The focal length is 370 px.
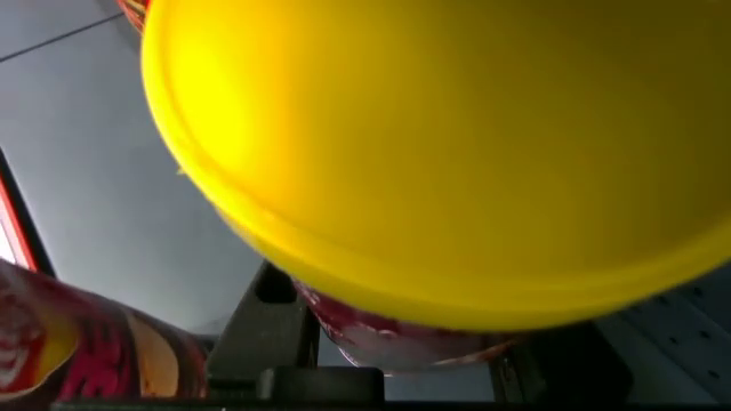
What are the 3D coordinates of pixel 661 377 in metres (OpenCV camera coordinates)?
(0.183, 0.105, 0.235)

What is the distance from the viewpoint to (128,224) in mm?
278

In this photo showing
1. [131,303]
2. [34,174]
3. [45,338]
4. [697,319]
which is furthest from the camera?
[34,174]

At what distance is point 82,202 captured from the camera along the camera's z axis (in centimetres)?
28.6

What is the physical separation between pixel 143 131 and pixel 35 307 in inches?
9.72

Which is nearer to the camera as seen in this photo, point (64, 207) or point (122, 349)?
point (122, 349)

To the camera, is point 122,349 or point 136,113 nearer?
point 122,349

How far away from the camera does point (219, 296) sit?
25.2 cm

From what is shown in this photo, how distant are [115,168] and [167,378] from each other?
0.22 metres

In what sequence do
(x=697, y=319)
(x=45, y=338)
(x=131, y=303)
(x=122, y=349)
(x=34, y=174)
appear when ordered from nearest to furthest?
(x=45, y=338) → (x=122, y=349) → (x=697, y=319) → (x=131, y=303) → (x=34, y=174)

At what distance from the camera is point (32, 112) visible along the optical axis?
33.0 centimetres

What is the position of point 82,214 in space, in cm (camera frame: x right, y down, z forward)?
(-21.5, 0.5, 28.2)

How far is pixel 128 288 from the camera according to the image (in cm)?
25.4

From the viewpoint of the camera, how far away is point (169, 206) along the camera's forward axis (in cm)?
28.7

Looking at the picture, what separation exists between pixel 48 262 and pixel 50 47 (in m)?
0.25

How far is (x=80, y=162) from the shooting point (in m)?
0.30

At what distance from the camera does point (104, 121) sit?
0.33 m

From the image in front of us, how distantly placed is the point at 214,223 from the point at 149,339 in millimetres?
136

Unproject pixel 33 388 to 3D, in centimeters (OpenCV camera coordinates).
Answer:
(-9.1, 4.9, 10.2)

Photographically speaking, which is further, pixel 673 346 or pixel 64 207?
pixel 64 207

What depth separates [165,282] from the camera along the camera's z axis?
25.7 centimetres

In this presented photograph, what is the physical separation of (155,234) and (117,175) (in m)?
0.07
